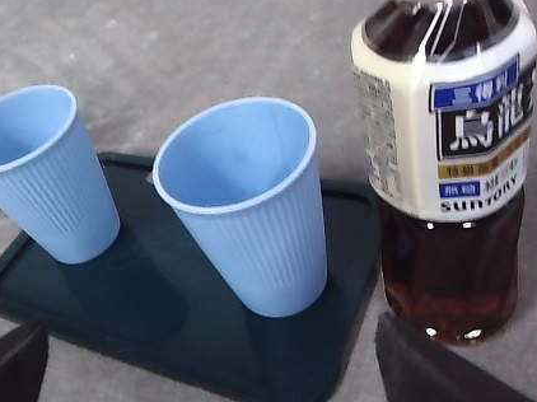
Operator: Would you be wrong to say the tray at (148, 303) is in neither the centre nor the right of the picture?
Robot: no
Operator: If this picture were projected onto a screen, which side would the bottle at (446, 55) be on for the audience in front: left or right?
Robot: right
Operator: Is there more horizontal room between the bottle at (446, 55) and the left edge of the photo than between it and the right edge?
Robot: yes
